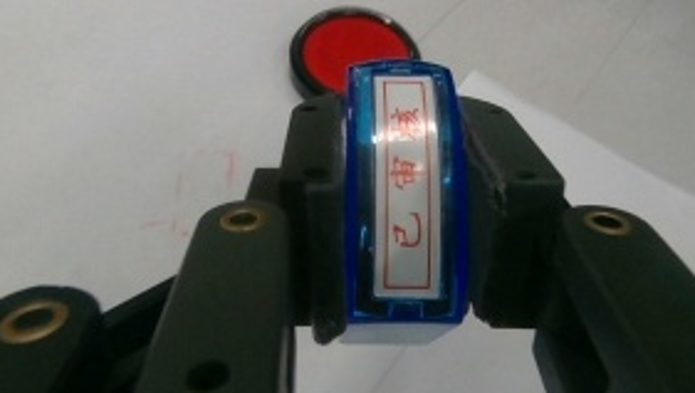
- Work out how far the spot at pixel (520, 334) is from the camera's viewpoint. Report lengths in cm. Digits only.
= 22.4
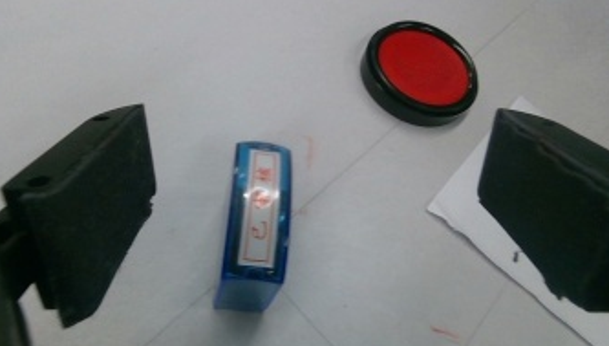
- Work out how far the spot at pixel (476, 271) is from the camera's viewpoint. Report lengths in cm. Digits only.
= 19.1
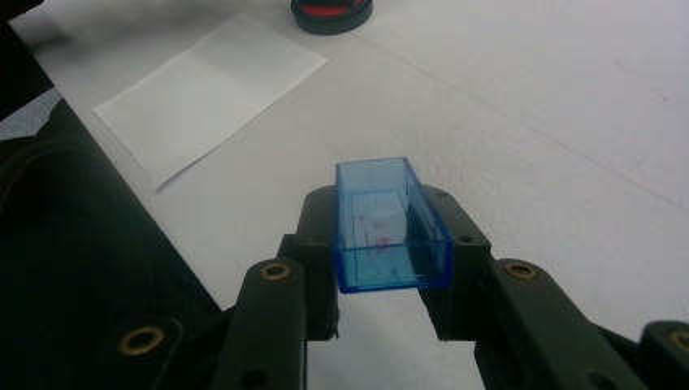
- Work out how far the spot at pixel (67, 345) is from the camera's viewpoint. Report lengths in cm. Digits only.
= 19.1
